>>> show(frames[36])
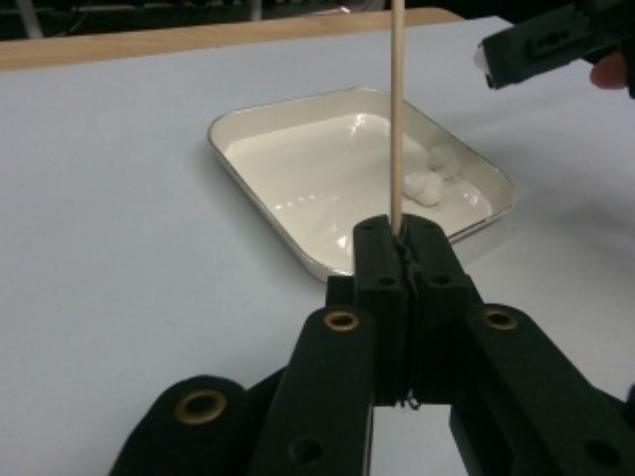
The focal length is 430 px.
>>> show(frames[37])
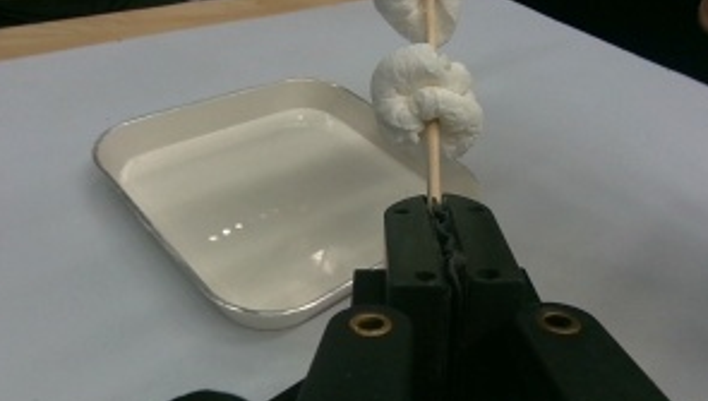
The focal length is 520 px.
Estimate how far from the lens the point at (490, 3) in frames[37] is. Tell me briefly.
It's 55.1 cm away.
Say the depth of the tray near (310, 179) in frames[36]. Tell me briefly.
26.7 cm, roughly.
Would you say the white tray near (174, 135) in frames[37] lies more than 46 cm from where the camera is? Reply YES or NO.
NO
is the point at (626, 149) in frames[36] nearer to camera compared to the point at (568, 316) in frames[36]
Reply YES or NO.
NO
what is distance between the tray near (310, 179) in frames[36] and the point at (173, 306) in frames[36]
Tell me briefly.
Somewhere around 11.4 cm.
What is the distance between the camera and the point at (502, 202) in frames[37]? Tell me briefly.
It's 28.8 cm away.
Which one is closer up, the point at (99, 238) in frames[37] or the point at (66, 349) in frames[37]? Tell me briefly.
The nearer one is the point at (66, 349) in frames[37].
